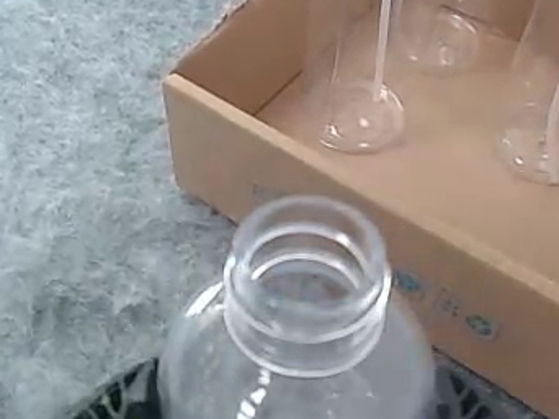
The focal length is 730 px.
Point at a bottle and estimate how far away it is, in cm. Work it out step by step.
Pixel: (298, 373)
Edge pixels: (162, 414), (432, 414)
Apparent size = 432 - 162 = 270 px
Physical size ≈ 4.3 cm
Distance from the camera = focal length × physical size / apparent size = 730 × 4.3 / 270 = 11.6 cm
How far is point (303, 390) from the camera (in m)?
0.11
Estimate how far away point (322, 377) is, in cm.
10.8
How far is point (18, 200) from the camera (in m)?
0.27
